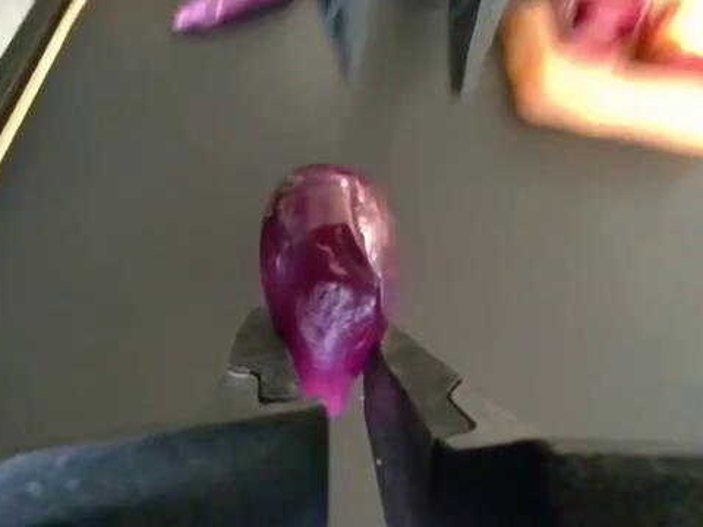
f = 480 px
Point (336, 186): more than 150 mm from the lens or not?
No.
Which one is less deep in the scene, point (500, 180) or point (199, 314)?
Point (199, 314), by the look of it.
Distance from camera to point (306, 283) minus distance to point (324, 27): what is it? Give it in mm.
Approximately -412 mm.
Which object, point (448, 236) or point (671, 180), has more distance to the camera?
The farther one is point (671, 180).
